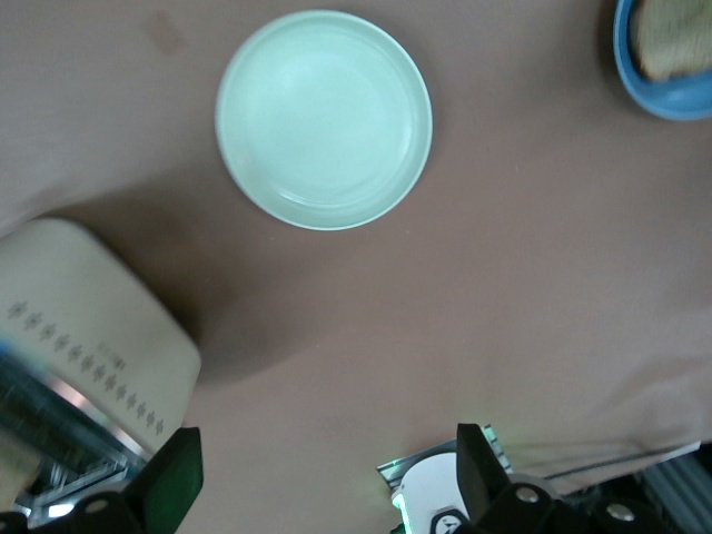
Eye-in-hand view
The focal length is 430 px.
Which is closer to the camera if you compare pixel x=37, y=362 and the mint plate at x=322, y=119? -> pixel x=37, y=362
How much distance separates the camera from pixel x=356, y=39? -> 37.6 cm
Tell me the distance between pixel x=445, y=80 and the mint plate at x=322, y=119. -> 12.4 cm
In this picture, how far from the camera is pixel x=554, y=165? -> 46.3 cm
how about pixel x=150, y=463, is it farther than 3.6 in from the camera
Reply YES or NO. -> YES
